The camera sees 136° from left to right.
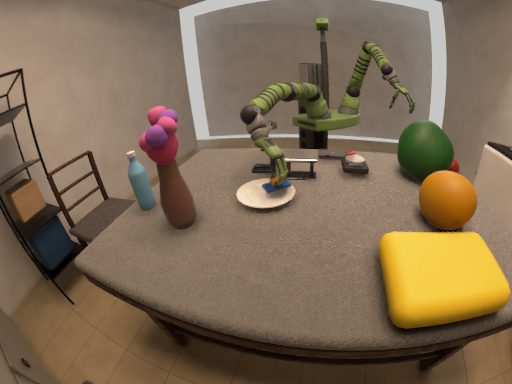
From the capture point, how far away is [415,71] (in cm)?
299.6

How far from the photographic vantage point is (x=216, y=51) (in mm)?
3885

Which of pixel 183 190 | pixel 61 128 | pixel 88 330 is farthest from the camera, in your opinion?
pixel 61 128

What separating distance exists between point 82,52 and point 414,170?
312.1 centimetres

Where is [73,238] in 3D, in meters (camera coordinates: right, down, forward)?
(-2.005, 0.511, 1.726)

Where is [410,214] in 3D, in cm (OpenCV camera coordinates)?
(53.3, 7.8, 60.6)

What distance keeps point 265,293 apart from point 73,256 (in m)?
1.643

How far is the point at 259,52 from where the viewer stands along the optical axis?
3.719 m

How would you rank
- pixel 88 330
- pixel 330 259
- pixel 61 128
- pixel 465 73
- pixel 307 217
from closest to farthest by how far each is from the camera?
pixel 330 259 → pixel 307 217 → pixel 88 330 → pixel 61 128 → pixel 465 73

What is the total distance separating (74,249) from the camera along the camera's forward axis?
4.137 feet

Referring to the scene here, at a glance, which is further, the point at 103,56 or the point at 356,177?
the point at 103,56

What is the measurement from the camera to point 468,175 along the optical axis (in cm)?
207.5

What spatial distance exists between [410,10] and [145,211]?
5295mm

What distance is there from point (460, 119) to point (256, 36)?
4032 mm

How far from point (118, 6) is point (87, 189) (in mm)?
2487

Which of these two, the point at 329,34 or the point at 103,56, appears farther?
the point at 329,34

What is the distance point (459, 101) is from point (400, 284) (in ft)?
12.458

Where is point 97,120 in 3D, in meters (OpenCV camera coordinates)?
(-1.869, -0.843, 1.958)

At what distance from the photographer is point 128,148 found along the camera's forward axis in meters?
2.522

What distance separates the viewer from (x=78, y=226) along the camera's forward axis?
118.3 cm

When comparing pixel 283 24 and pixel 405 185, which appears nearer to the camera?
pixel 405 185

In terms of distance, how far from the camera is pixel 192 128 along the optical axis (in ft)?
13.281

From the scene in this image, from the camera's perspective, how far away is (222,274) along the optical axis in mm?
498
